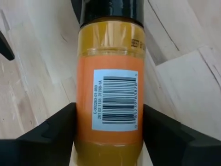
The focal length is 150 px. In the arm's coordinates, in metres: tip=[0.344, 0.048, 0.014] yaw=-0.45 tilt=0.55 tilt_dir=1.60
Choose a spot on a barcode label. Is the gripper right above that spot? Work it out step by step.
Barcode label: at (114, 100)
Where the gripper would land: (109, 109)
Offset right in the image ≈ 0.008 m
Offset up in the image ≈ 0.006 m
Image right, in the arm's axes = (cos(yaw), sin(yaw)) = (cos(-0.45), sin(-0.45)) = (0.900, -0.435)
Image up, in the arm's axes = (-sin(yaw), cos(yaw)) = (0.435, 0.900)
Move = offset right × image right + offset up × image up = 0.008 × (0.900, -0.435) + 0.006 × (0.435, 0.900) = (0.010, 0.002) m
Goal = tip + move = (0.344, 0.048) + (0.010, 0.002) = (0.354, 0.050) m
Distance to move = √(0.010² + 0.002²) = 0.010 m
Lined up (within 0.02 m)? 0.010 < 0.02, so yes
